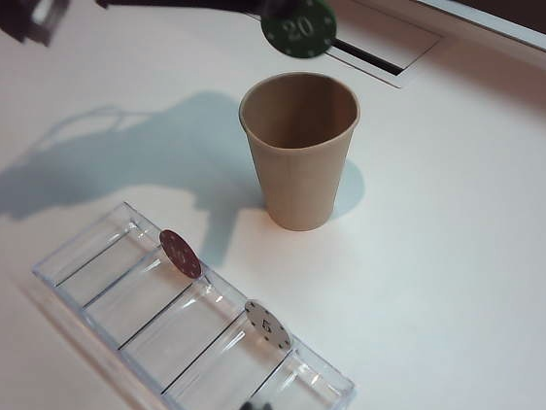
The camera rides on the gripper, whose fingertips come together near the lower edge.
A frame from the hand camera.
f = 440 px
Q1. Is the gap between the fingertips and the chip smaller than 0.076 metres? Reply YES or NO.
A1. NO

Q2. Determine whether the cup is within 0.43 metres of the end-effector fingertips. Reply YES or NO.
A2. YES

